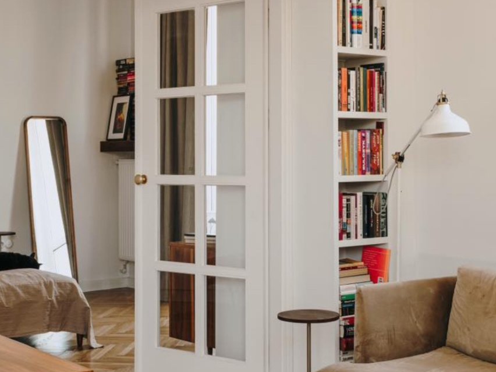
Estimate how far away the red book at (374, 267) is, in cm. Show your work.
Edges: (375, 246), (375, 283)
Physical span ≈ 18.3 cm
Apparent span = 283 - 246 = 37 px
Focal length ≈ 890 px
Depth = focal length · physical span / apparent span = 890 · 18.3 / 37 = 440.2 cm
